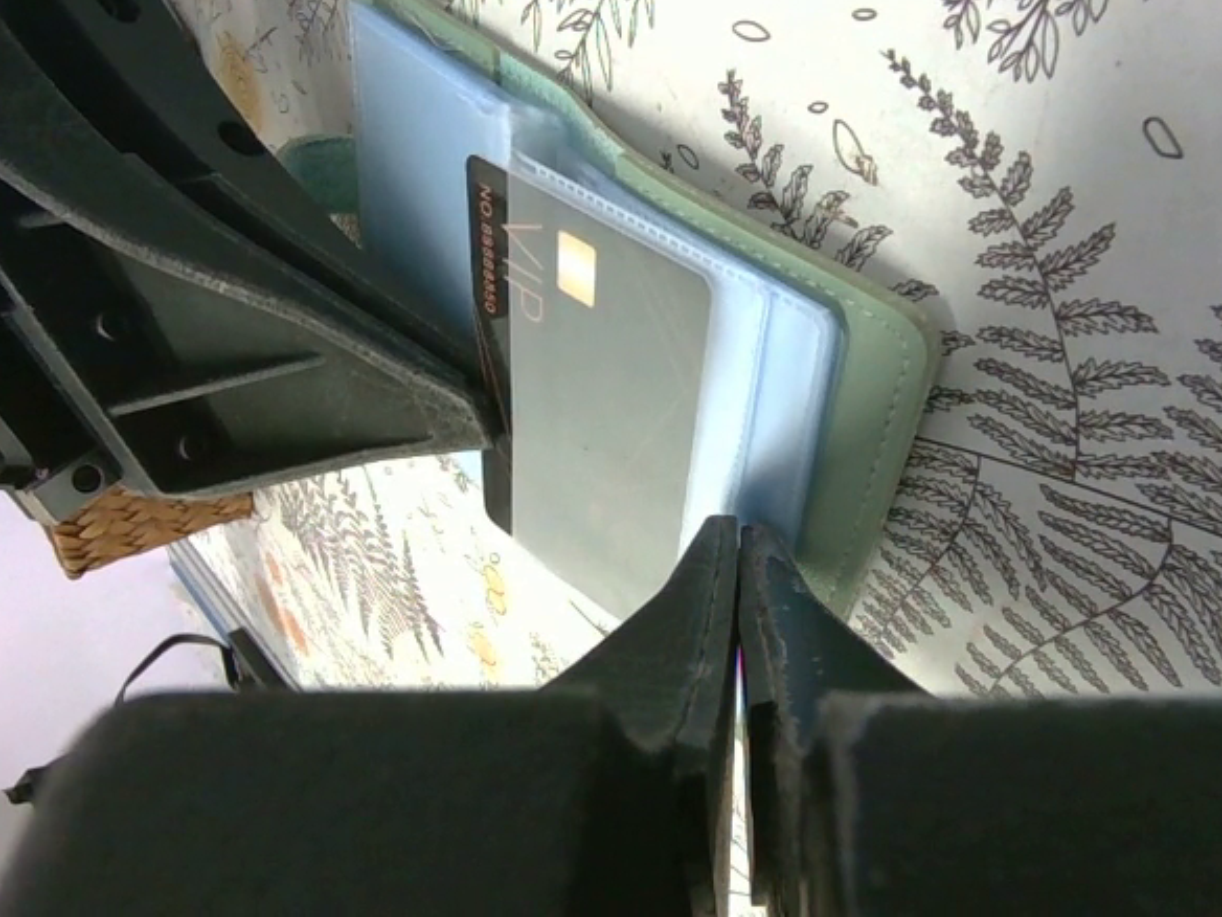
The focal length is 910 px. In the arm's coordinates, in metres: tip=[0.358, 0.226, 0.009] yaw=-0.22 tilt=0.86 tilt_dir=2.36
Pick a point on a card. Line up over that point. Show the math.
Card: pixel (609, 394)
Going straight down, the gripper lands at: (773, 519)
Error right in the image ≈ -0.028 m
Error up in the image ≈ 0.018 m
Image right, in the arm's axes = (cos(yaw), sin(yaw)) = (cos(-0.22), sin(-0.22)) = (0.976, -0.218)
Image up, in the arm's axes = (-sin(yaw), cos(yaw)) = (0.218, 0.976)
Move = error right × image right + error up × image up = -0.028 × (0.976, -0.218) + 0.018 × (0.218, 0.976) = (-0.023, 0.024) m
Goal = tip + move = (0.358, 0.226) + (-0.023, 0.024) = (0.335, 0.250) m
Distance to move = √((-0.023)² + 0.024²) = 0.033 m
Lined up before moving (within 0.02 m)? 0.033 ≥ 0.02, so no
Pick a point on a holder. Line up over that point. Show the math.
Holder: pixel (881, 365)
Going straight down, the gripper lands at: (773, 519)
Error right in the image ≈ 0.024 m
Error up in the image ≈ 0.036 m
Image right, in the arm's axes = (cos(yaw), sin(yaw)) = (cos(-0.22), sin(-0.22)) = (0.976, -0.218)
Image up, in the arm's axes = (-sin(yaw), cos(yaw)) = (0.218, 0.976)
Move = error right × image right + error up × image up = 0.024 × (0.976, -0.218) + 0.036 × (0.218, 0.976) = (0.031, 0.030) m
Goal = tip + move = (0.358, 0.226) + (0.031, 0.030) = (0.389, 0.256) m
Distance to move = √(0.031² + 0.030²) = 0.043 m
Lined up before moving (within 0.02 m)? 0.043 ≥ 0.02, so no
